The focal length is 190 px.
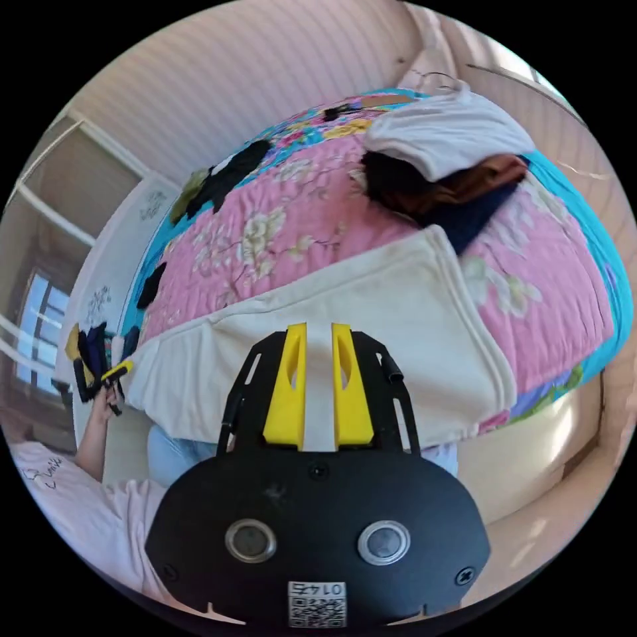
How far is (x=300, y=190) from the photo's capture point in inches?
17.90

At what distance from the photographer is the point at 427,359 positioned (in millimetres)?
221

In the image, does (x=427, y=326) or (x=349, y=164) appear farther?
(x=349, y=164)

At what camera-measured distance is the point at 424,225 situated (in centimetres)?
25.8

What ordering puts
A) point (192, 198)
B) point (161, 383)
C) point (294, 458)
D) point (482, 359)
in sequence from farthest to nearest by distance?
1. point (192, 198)
2. point (161, 383)
3. point (482, 359)
4. point (294, 458)

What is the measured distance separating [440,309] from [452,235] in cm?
12.8

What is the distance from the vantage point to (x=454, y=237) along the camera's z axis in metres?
0.233

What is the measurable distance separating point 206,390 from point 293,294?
0.968 ft

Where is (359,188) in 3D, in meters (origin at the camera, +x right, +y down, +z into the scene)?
(0.102, -0.322, 0.368)

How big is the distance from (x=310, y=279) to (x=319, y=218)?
18.0cm

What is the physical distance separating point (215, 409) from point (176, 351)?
0.788 ft

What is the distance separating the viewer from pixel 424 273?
24.8 centimetres

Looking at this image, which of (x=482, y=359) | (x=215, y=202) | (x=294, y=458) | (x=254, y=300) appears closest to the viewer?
(x=294, y=458)

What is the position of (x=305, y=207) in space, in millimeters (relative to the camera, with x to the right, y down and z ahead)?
(-28, -298, 423)

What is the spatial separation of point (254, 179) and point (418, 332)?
87.4cm

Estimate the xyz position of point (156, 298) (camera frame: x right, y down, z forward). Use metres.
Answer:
(-0.806, -0.130, 0.727)

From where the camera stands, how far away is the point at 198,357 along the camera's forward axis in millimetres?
400

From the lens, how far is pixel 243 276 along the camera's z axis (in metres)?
0.448

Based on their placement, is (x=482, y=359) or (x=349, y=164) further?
(x=349, y=164)

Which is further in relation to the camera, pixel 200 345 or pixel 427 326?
pixel 200 345

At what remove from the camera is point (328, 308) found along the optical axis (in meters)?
0.295

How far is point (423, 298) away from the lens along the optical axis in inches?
9.61

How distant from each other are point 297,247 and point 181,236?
914 mm
